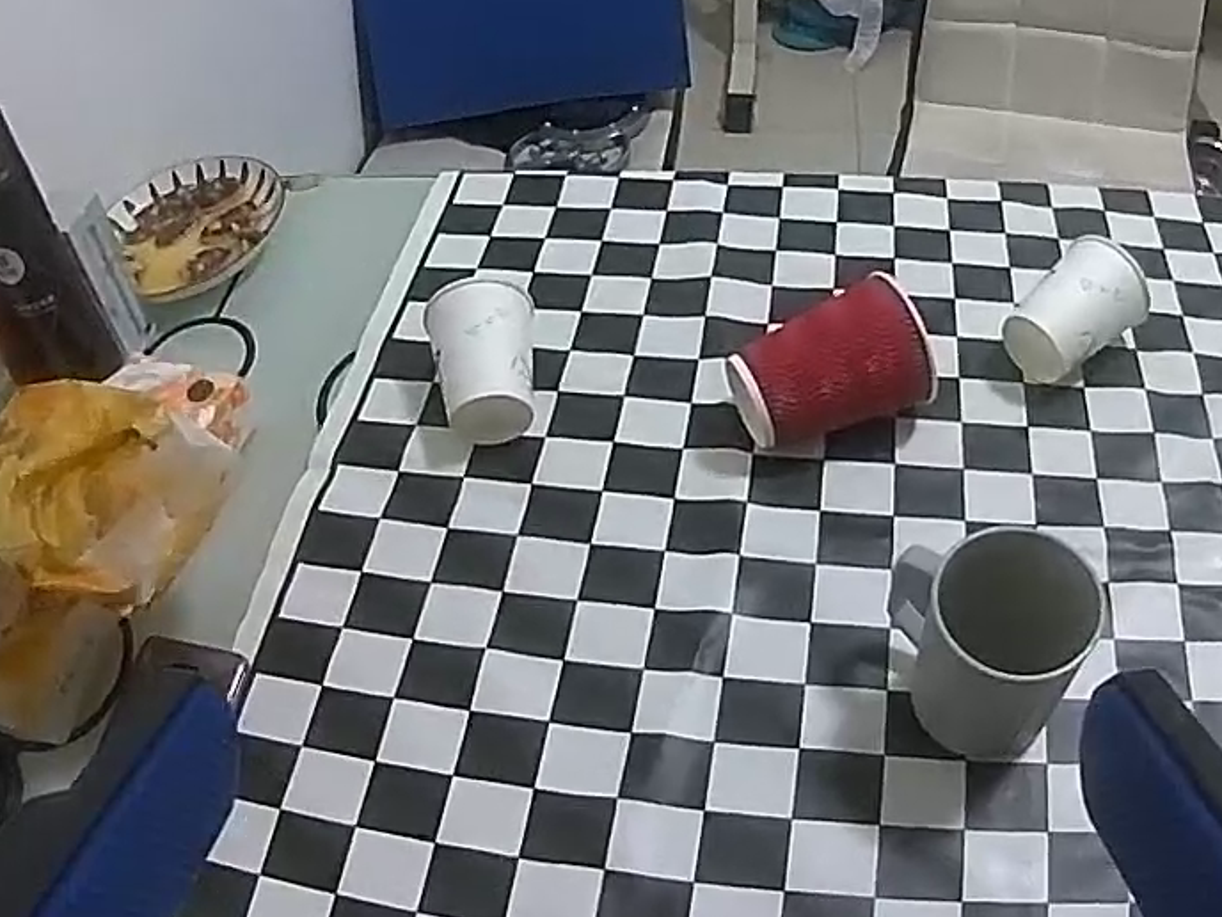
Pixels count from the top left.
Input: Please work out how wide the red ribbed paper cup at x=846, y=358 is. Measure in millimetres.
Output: It measures about 73 millimetres.
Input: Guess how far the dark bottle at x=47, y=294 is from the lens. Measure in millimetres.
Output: I'd estimate 620 millimetres.
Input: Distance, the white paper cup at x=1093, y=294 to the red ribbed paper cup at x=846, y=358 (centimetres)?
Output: Looks like 18.1 centimetres.
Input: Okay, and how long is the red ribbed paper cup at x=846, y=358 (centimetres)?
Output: close to 12.1 centimetres
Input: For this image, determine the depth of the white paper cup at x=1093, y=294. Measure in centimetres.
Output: I'd estimate 66.9 centimetres.
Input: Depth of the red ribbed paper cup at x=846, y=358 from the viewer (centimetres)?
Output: Estimated at 63.6 centimetres.
